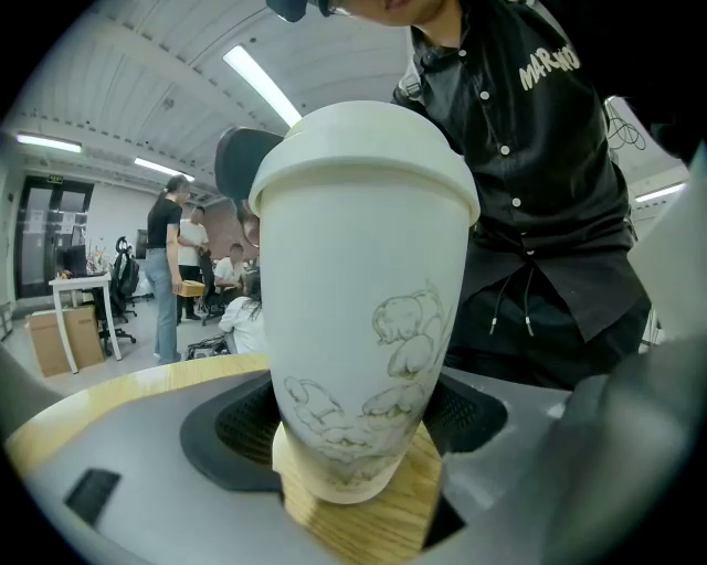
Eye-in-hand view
**distance camera the bottle @ 363,332
Measure in centimetres.**
8

**distance camera pixel 337,285
Measure in centimetres.**
7

**distance camera pixel 329,246
Measure in centimetres.**
7

**distance camera pixel 352,332
Measure in centimetres.**
8

**distance camera pixel 388,232
Measure in centimetres.**
7

**distance camera pixel 358,178
Measure in centimetres.**
6

